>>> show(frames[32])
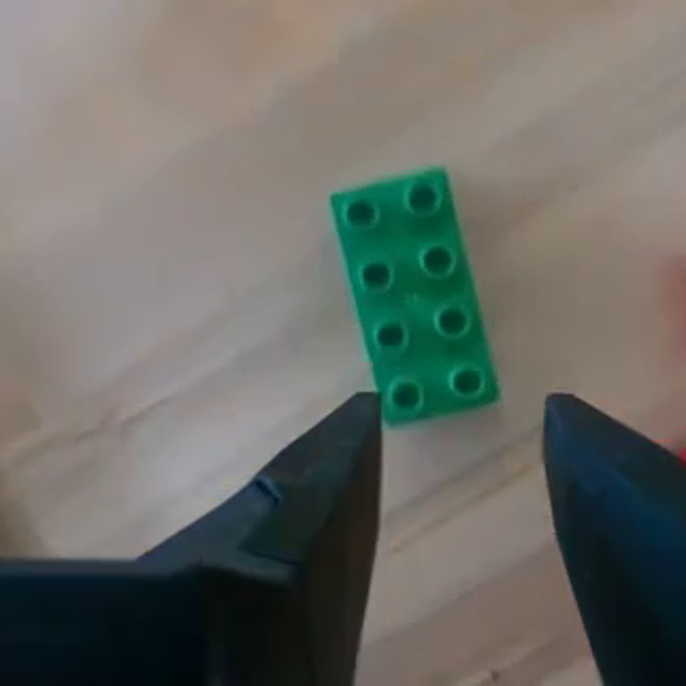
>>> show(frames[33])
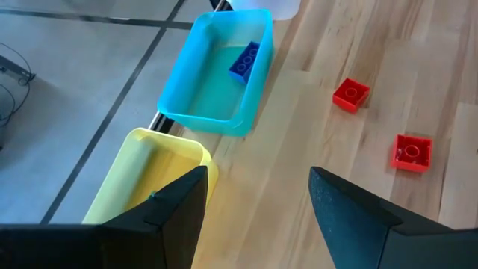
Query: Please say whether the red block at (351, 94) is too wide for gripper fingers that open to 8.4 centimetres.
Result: no
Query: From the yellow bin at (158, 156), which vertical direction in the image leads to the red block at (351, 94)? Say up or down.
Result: up
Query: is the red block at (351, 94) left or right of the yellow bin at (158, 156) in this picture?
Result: right
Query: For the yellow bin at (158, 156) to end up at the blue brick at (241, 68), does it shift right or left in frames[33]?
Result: right
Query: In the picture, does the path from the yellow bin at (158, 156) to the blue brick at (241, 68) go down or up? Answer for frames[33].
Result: up
